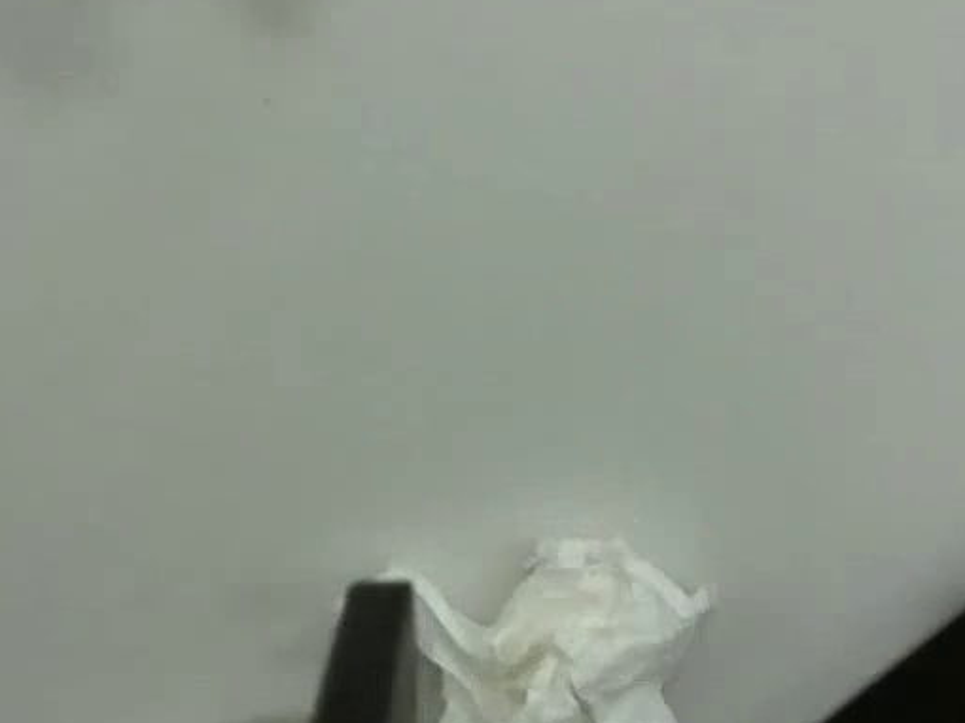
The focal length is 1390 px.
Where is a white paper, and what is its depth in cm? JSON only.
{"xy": [559, 669], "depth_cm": 29.5}
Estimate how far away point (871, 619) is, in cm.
33.9
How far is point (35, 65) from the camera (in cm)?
25.4
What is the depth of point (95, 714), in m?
0.325
